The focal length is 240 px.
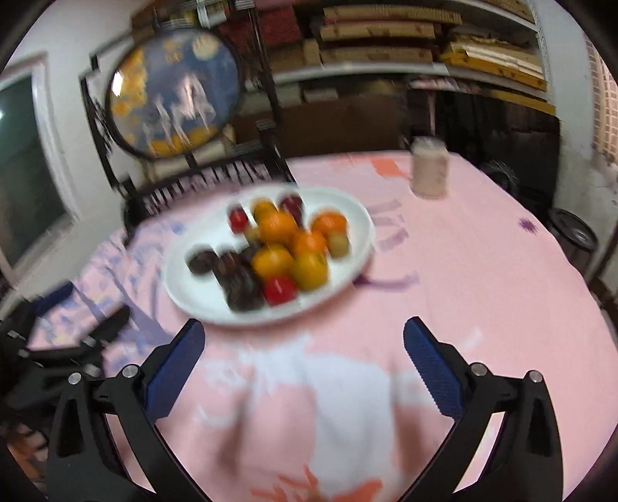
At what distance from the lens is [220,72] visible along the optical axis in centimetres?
34.4

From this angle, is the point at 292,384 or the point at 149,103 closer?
the point at 292,384

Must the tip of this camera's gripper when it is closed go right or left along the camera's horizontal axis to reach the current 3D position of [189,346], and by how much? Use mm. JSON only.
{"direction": "left", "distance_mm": 53}

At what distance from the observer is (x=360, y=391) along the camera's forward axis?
0.482 ft

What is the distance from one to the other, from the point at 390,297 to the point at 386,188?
0.251m

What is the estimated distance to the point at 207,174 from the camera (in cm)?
45.1

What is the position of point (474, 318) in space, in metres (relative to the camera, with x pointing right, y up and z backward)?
(0.150, -0.059, -0.166)

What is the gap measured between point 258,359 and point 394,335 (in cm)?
11.5

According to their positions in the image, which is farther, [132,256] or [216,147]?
[216,147]

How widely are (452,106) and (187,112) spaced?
8.813ft

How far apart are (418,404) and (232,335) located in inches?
6.64

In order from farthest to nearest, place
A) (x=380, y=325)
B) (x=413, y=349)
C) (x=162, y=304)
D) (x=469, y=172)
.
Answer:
(x=469, y=172) > (x=162, y=304) > (x=380, y=325) > (x=413, y=349)

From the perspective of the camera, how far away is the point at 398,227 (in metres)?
0.292

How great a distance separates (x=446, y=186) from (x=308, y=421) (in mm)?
389

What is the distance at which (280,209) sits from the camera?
0.302 m

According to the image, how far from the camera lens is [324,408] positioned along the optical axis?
0.465ft

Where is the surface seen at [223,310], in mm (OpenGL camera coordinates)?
(-82, -58, -221)

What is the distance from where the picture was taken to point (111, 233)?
102.7cm

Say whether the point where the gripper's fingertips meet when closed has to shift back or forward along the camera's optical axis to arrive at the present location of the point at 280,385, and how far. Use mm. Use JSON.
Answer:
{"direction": "forward", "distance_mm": 32}

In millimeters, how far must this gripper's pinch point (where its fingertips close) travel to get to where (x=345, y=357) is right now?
70

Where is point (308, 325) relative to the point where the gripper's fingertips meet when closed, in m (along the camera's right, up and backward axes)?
(0.002, -0.028, -0.074)

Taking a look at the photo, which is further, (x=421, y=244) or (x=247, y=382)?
(x=421, y=244)

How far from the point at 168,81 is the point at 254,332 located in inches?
18.76

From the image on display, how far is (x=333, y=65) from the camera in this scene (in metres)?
0.833

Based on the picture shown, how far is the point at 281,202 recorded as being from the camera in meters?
0.321

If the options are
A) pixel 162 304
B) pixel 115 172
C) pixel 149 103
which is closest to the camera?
pixel 162 304

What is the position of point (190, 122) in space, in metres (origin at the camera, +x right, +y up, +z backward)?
(-0.228, 0.257, -0.381)
